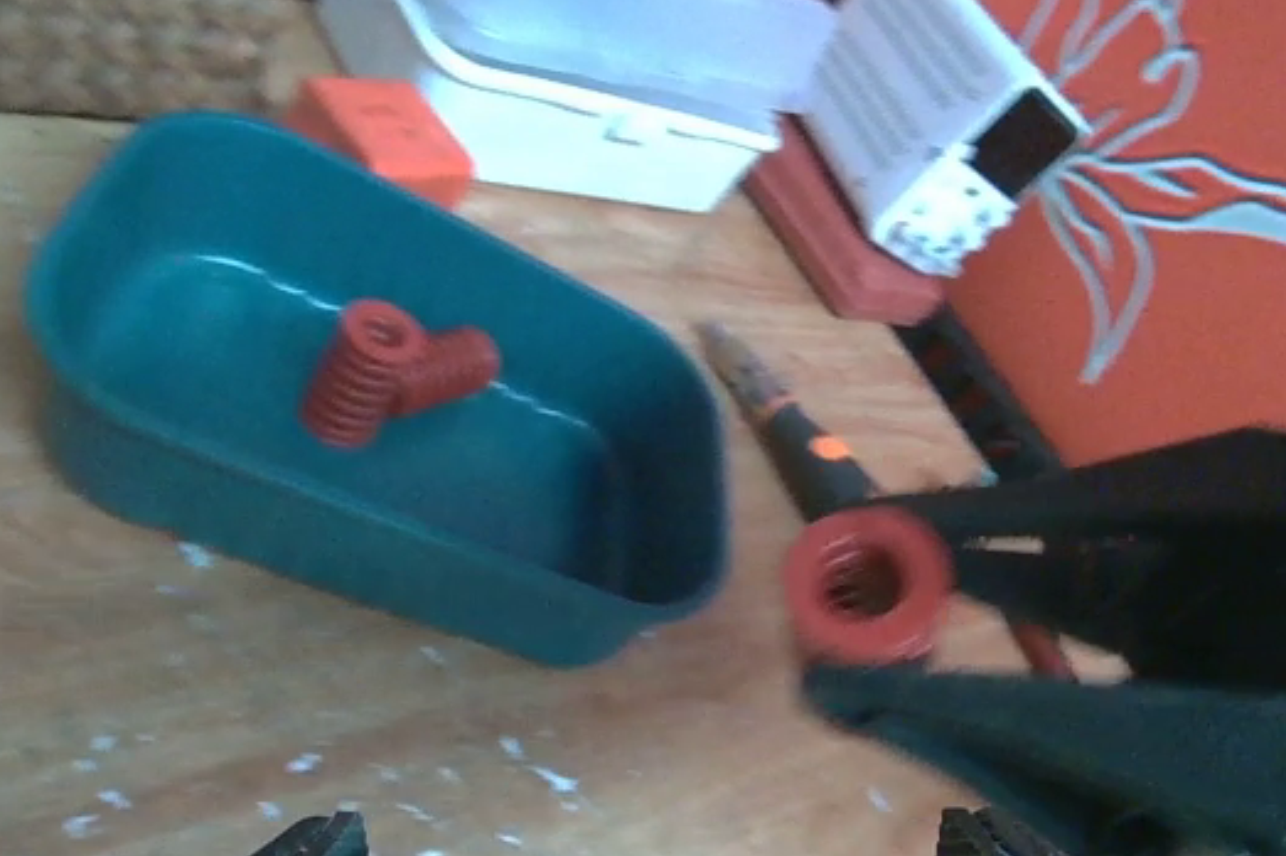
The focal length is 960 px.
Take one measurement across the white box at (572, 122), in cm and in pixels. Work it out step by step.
Real span ≈ 26.9 cm
Endpoints: (319, 5), (725, 193)
Span in pixels = √((725 - 319)² + (193 - 5)²) = 447 px
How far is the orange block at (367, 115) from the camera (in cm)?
39.0
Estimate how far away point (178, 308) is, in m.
0.365
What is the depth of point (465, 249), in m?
0.395
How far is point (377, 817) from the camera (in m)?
0.299
